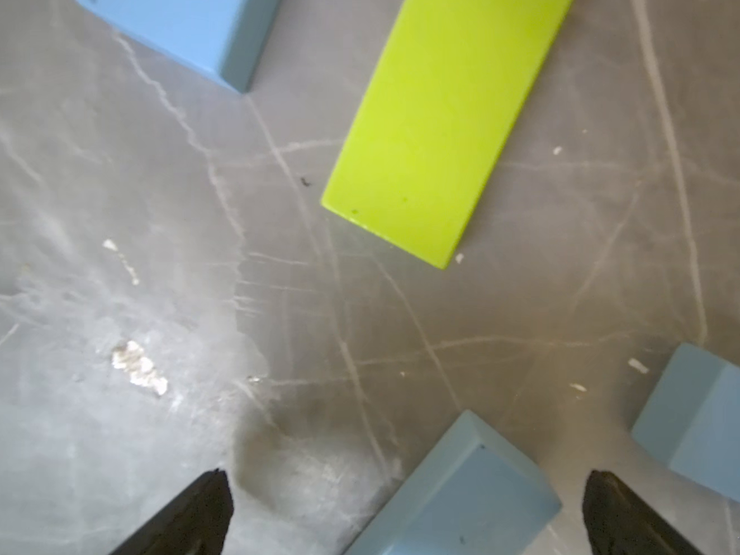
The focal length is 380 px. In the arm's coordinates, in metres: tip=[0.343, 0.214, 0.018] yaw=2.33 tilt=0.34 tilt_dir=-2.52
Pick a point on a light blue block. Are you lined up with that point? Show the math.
Light blue block: pixel (450, 516)
Spot straight below the gripper: (400, 488)
Offset right in the picture ≈ 0.012 m
Offset up in the picture ≈ -0.003 m
Picture right, in the arm's axes = (cos(yaw), sin(yaw)) = (cos(2.33), sin(2.33)) = (-0.688, 0.725)
Picture up, in the arm's axes = (-sin(yaw), cos(yaw)) = (-0.725, -0.688)
Move = offset right × picture right + offset up × picture up = 0.012 × (-0.688, 0.725) + (-0.003) × (-0.725, -0.688) = (-0.006, 0.011) m
New position = tip + move = (0.343, 0.214) + (-0.006, 0.011) = (0.337, 0.225) m
Distance to move = √((-0.006)² + 0.011²) = 0.013 m
Lined up (within 0.02 m)? 0.013 < 0.02, so yes
